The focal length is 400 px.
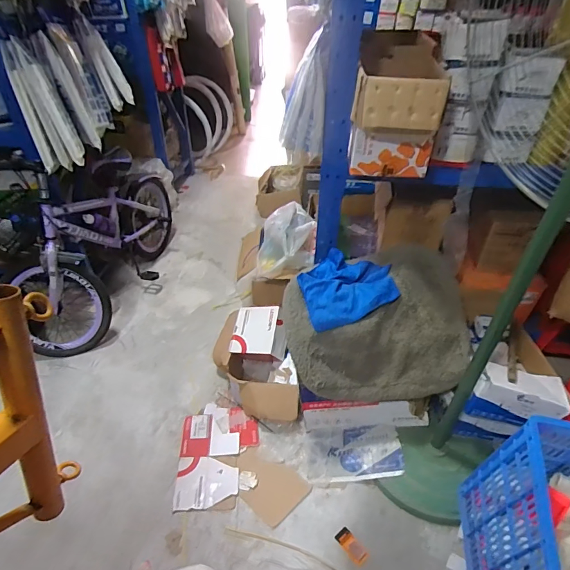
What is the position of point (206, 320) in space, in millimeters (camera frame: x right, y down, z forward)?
(-359, 170, 1793)

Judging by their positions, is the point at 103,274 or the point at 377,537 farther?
the point at 103,274

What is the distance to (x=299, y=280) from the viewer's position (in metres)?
1.23

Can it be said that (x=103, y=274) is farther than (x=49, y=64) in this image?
Yes

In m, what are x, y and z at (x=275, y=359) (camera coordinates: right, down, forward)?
(-0.040, 0.296, 1.507)

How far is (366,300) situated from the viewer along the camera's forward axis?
1184 mm

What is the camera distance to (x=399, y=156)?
1.09m

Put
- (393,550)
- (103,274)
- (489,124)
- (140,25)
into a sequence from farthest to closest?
(140,25) > (103,274) > (489,124) > (393,550)

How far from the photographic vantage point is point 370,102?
1.01 m

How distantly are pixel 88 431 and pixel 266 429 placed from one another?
609mm

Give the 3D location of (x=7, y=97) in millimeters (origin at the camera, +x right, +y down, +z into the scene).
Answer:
(-887, -586, 1333)

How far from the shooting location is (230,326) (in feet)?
5.17

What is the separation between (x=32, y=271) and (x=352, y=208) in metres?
1.49

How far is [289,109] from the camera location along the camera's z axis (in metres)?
1.14

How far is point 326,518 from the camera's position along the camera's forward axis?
1.10 metres

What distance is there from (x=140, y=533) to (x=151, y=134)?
7.181 feet

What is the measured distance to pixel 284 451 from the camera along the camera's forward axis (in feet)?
4.20

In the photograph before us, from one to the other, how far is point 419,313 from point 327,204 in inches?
17.38

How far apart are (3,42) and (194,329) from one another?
43.43 inches

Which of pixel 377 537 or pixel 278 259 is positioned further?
pixel 278 259

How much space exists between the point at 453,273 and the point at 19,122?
1.50 meters

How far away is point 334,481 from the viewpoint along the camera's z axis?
3.941ft

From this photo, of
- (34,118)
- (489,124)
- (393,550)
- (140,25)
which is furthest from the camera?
(140,25)
